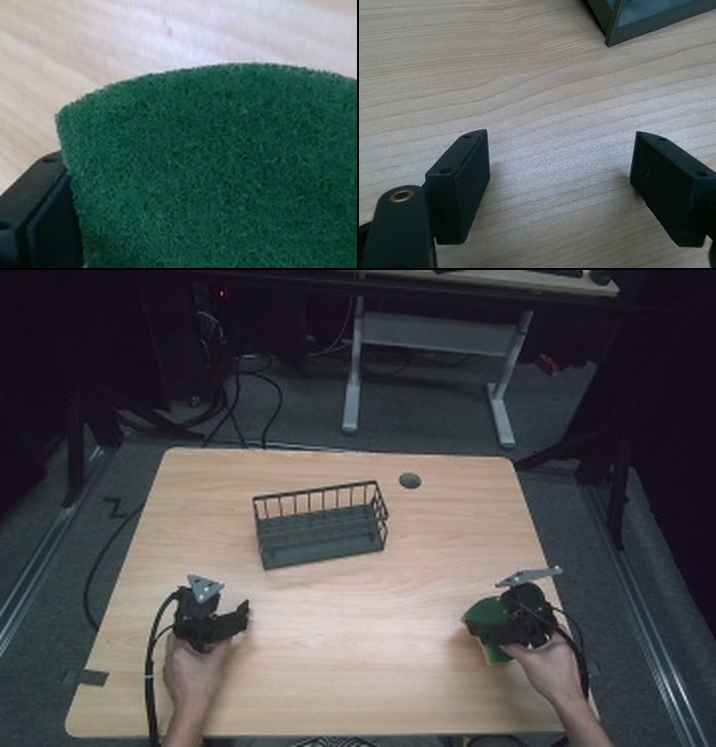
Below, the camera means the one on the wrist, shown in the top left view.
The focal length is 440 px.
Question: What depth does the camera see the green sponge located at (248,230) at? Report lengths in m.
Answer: 0.079 metres.

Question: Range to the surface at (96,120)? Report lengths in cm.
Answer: 8.5 centimetres.

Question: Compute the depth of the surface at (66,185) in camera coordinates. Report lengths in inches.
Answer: 3.3 inches.

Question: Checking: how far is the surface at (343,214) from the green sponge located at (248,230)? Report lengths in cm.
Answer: 1.8 centimetres.

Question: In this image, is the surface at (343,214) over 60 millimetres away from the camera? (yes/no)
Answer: Yes.

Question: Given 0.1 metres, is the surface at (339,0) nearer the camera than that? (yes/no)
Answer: No.

